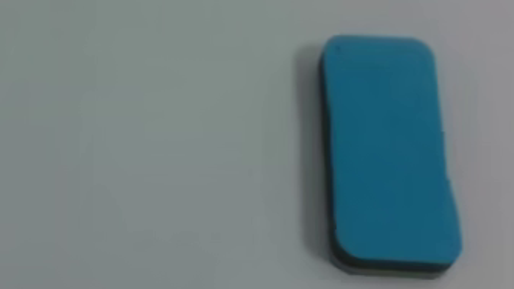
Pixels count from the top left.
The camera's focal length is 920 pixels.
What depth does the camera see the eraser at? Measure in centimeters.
Its depth is about 37.2cm.
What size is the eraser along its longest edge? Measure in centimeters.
I'd say 10.3cm.
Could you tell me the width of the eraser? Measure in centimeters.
4.7cm, roughly.
